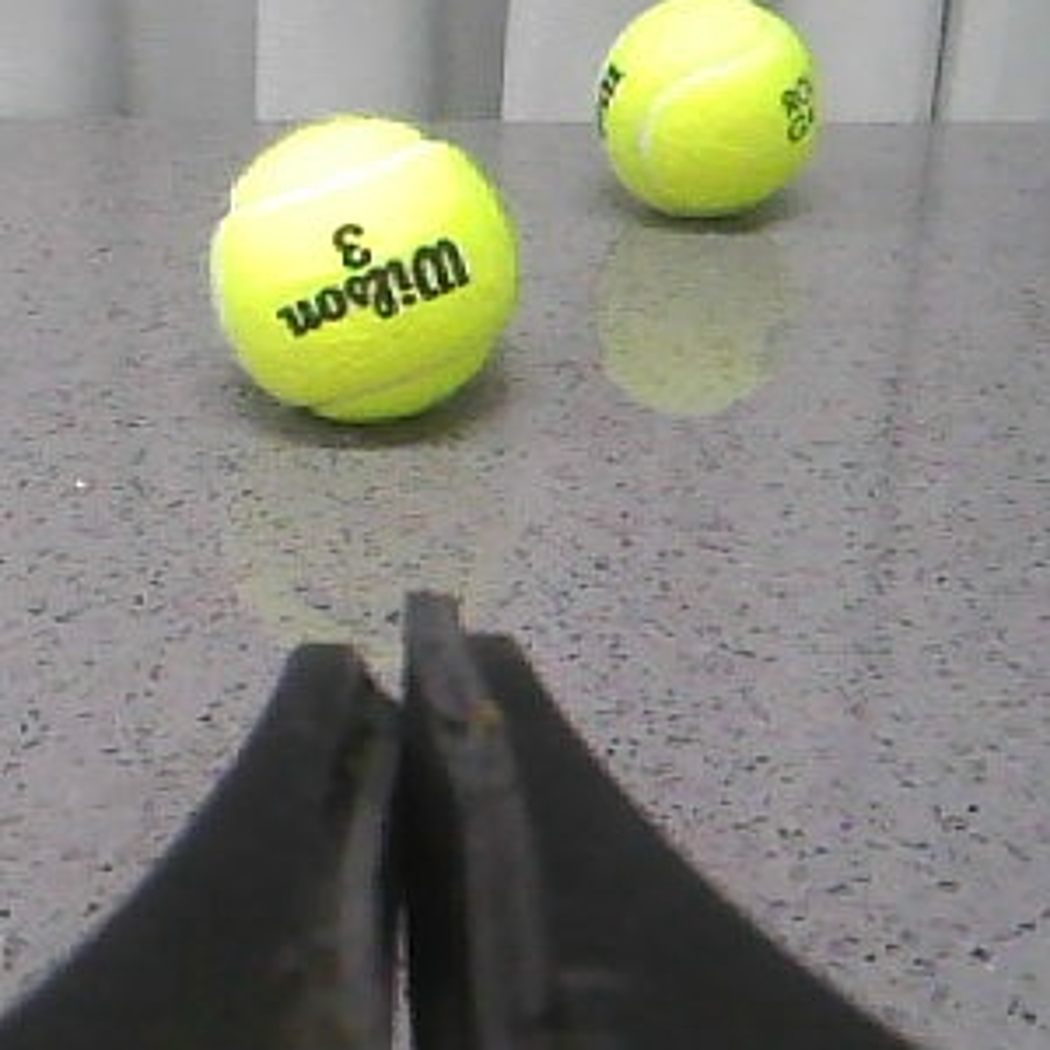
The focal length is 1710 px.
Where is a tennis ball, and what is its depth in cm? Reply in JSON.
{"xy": [365, 239], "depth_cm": 37.4}
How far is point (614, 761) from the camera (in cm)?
28.0
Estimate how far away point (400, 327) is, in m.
0.374
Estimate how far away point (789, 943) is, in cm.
23.9
